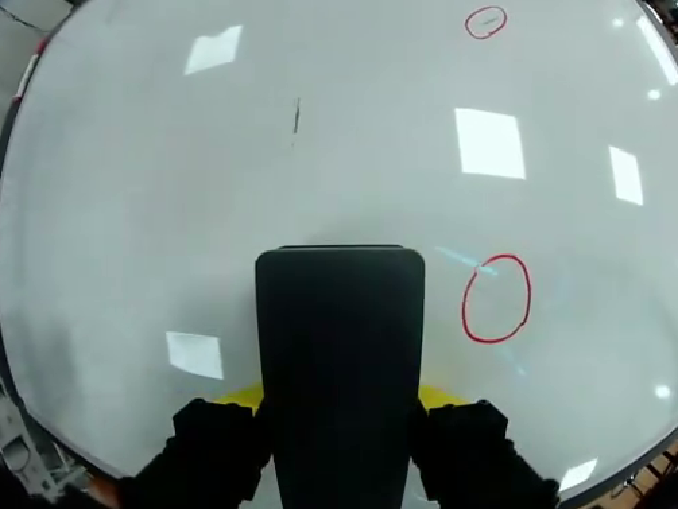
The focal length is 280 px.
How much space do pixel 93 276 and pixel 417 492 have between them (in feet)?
0.747

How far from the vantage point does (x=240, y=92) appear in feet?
0.380

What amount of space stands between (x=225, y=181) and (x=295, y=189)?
0.108ft

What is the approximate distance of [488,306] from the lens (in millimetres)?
106

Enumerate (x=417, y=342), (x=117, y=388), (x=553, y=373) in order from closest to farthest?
1. (x=417, y=342)
2. (x=553, y=373)
3. (x=117, y=388)

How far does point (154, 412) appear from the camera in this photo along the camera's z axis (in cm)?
12.2

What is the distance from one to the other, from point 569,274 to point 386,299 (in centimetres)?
10.1

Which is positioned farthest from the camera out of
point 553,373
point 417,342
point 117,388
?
point 117,388

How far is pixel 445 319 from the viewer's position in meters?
0.108

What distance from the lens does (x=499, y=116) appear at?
10.5 centimetres

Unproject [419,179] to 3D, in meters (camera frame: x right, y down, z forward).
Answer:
(0.032, -0.031, 0.109)

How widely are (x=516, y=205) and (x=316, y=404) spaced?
0.111 metres

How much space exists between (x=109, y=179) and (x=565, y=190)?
9.63 inches

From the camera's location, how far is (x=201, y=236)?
0.117 m

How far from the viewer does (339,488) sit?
0.251 feet

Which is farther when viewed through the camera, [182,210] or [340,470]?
[182,210]

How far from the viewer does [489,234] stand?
106 mm

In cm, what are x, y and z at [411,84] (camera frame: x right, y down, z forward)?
(3.3, -7.8, 10.9)

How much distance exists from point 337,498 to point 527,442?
0.108 metres

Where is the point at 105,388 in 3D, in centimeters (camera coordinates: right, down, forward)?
(-15.8, 8.6, 12.6)

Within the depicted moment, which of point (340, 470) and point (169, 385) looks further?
point (169, 385)

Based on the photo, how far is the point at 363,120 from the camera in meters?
0.111

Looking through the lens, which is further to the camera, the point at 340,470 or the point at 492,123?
the point at 492,123
